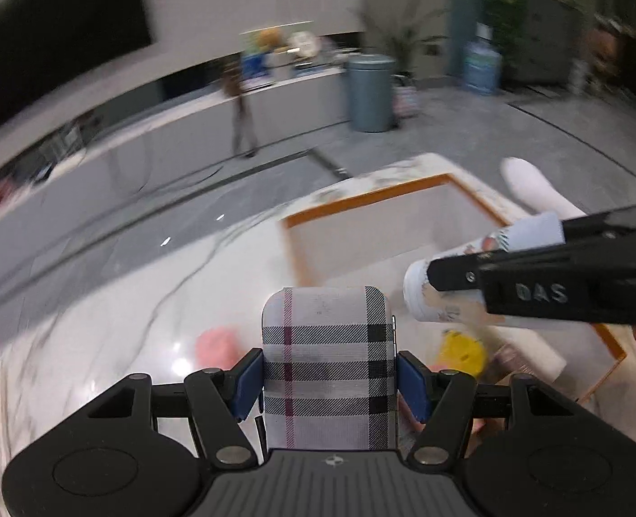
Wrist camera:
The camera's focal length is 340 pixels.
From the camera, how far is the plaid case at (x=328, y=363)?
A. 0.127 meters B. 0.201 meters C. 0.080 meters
A.

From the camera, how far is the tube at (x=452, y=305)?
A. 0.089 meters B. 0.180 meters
B.

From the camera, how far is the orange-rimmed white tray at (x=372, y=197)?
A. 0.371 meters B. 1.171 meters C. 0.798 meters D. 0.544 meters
A.

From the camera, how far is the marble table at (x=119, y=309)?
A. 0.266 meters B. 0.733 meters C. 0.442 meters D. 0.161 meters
C.

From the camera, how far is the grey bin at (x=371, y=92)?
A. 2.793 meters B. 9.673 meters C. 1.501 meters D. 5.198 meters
C.

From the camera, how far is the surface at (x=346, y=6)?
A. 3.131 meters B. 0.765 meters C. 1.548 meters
C.

